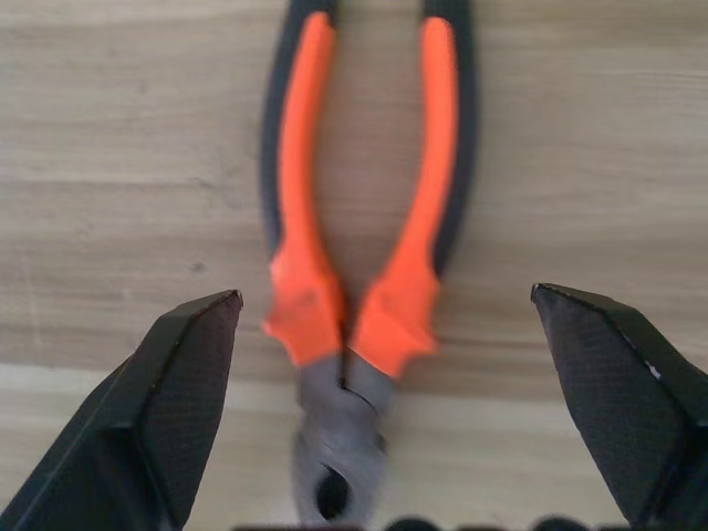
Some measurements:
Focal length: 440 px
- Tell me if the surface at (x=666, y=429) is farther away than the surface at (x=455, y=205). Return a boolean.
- false
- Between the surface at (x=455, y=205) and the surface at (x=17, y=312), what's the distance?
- Around 14.2 centimeters.
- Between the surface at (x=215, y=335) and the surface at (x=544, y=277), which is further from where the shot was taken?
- I'd go with the surface at (x=544, y=277).
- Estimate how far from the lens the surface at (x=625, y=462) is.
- Maybe 7.2 centimeters.
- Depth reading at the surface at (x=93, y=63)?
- Roughly 12.9 centimeters from the viewpoint.
